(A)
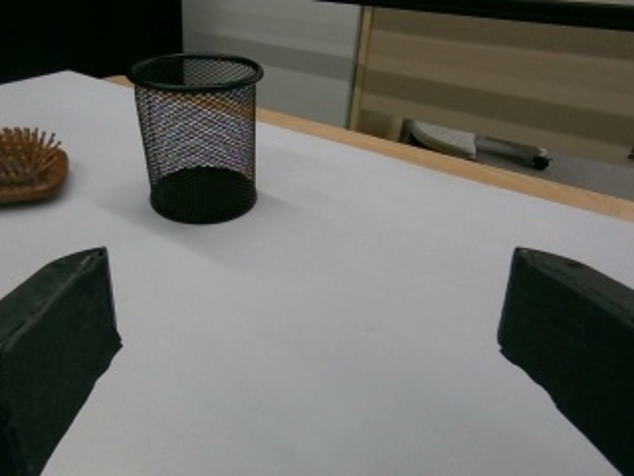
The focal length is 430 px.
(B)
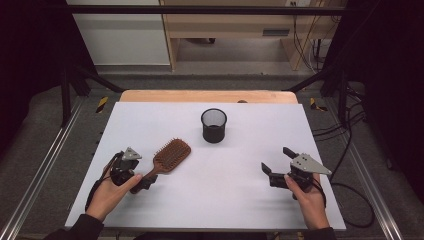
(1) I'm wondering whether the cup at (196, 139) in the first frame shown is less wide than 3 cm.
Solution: No
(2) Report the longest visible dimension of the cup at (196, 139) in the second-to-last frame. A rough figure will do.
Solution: 13 cm
